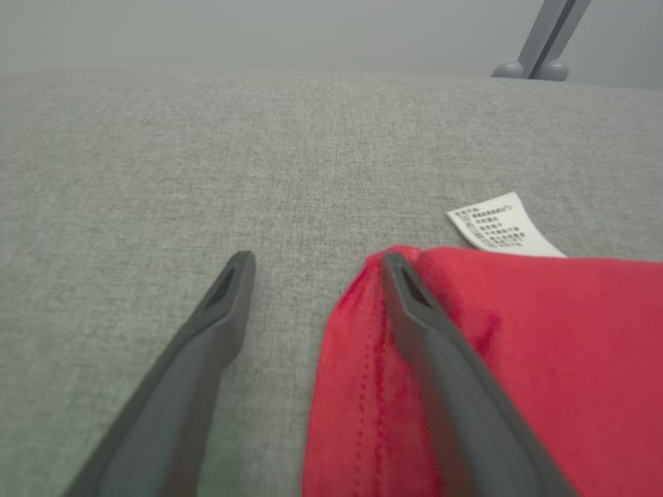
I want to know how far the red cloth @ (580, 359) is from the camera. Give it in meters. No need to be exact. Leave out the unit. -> 0.08
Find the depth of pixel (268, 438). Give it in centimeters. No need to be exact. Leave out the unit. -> 8
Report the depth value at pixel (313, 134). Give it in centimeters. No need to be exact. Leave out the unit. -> 15
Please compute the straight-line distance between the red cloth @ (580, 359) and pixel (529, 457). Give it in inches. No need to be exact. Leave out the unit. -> 2
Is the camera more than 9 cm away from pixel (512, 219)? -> Yes.
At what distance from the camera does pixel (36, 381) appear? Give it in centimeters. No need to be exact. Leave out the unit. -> 9
